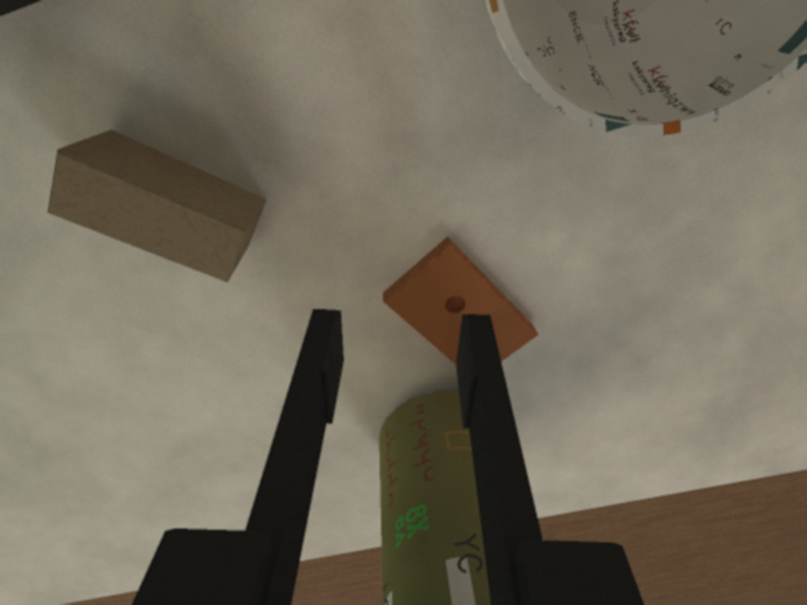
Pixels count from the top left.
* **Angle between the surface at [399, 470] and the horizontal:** 90 degrees
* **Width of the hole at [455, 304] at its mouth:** 0.009 meters
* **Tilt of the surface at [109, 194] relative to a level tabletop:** 0 degrees
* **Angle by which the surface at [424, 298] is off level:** 0 degrees
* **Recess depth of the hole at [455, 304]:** 0.004 meters
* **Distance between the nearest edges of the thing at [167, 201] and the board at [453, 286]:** 0.058 meters
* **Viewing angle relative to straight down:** 30 degrees
